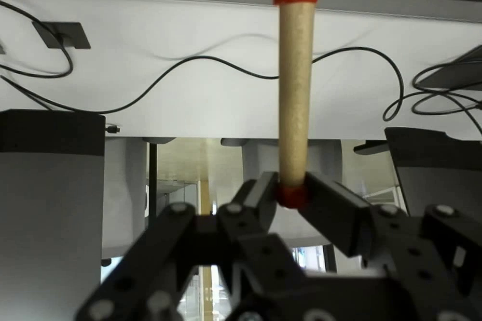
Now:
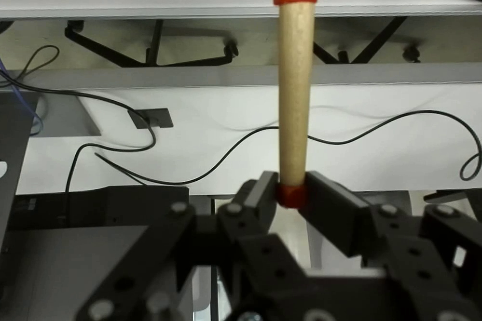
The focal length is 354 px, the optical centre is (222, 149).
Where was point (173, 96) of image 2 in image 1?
[86, 6]
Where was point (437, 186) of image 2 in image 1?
[365, 136]
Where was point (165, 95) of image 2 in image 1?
[75, 4]
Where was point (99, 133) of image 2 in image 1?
[2, 50]
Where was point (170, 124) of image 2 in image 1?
[86, 45]
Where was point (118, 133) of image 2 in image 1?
[26, 53]
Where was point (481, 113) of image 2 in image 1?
[409, 54]
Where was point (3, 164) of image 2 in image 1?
out of view
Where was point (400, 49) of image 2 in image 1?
hidden
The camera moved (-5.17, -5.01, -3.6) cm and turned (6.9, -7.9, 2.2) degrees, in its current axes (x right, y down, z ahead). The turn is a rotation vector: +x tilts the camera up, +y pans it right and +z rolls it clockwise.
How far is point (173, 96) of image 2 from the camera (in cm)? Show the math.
Match in image 1: (86, 6)
Lens distortion: small
Corrected for the turn = (86, 6) rotated by (-6.9, 7.9, -2.2) degrees = (139, 62)
Disparity in x = 139 - 173 = -34 px
Pixels from centre = 139 - 222 = -83 px
Depth = (focal length · move right - pixels from centre · move ahead) / disparity = (354 · (-5.17) - (-83) · (-3.6)) / (-34) = (-1830.18 - 298.8) / (-34) = -2128.98 / (-34) = 62.6 cm
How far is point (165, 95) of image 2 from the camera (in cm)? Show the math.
Match in image 1: (75, 4)
Lens distortion: small
Corrected for the turn = (75, 4) rotated by (-6.9, 7.9, -2.2) degrees = (130, 61)
Disparity in x = 130 - 165 = -35 px
Pixels from centre = 130 - 222 = -92 px
Depth = (focal length · move right - pixels from centre · move ahead) / disparity = (354 · (-5.17) - (-92) · (-3.6)) / (-35) = (-1830.18 - 331.2) / (-35) = -2161.38 / (-35) = 61.8 cm
